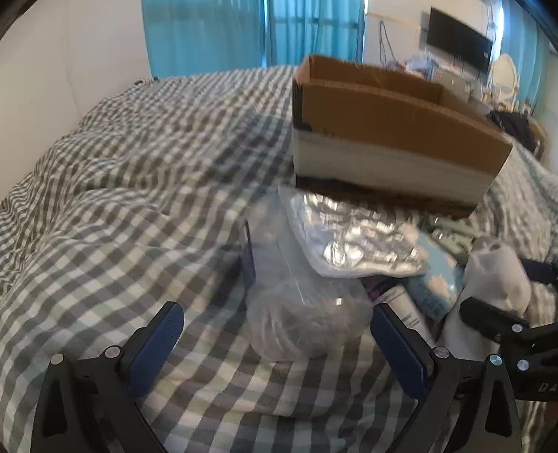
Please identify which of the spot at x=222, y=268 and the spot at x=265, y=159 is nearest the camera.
the spot at x=222, y=268
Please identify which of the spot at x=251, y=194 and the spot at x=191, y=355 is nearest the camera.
the spot at x=191, y=355
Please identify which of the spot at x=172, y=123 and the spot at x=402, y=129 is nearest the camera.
the spot at x=402, y=129
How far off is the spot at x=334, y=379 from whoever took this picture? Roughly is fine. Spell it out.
ninety-eight millimetres
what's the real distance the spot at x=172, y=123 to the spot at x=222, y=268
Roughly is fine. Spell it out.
two hundred eighty-one millimetres
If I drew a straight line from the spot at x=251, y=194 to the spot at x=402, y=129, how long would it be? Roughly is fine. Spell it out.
one hundred forty-one millimetres
